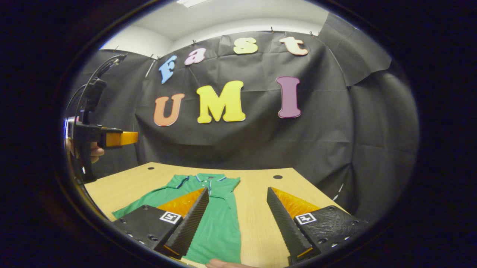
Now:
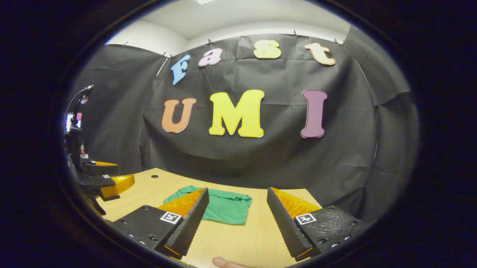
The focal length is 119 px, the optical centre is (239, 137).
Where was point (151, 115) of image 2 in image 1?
[143, 113]
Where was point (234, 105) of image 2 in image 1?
[218, 96]
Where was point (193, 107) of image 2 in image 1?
[182, 101]
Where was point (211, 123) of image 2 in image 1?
[199, 113]
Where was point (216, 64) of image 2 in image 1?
[200, 62]
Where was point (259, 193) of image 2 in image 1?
[248, 174]
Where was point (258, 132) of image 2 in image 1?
[241, 116]
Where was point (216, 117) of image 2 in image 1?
[203, 108]
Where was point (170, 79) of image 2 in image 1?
[158, 79]
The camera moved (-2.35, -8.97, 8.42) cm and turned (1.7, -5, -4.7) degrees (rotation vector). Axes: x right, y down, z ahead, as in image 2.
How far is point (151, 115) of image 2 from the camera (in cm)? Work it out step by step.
In image 1: (143, 113)
Lens distortion: too large to triangulate
Estimated depth ≈ 83.9 cm
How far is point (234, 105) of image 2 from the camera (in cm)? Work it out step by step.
In image 1: (218, 96)
Lens distortion: too large to triangulate
Estimated depth ≈ 70.7 cm
